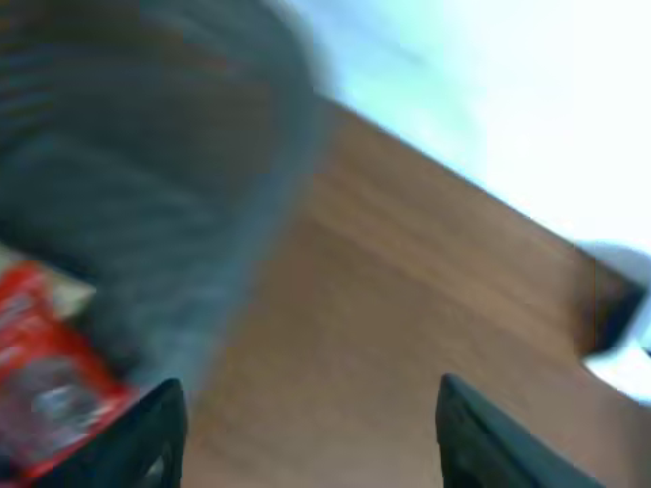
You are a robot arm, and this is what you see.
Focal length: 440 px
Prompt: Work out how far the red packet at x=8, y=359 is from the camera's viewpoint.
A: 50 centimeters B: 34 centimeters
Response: B

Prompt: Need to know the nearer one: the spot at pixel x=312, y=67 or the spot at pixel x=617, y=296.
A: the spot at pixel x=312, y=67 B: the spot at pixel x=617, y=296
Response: A

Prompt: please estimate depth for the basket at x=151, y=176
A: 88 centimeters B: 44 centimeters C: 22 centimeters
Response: B

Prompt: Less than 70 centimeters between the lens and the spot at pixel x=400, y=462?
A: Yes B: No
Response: A

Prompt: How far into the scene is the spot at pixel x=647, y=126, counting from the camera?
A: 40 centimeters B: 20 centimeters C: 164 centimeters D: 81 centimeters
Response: A

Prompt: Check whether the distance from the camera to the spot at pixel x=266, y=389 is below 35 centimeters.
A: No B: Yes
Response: A

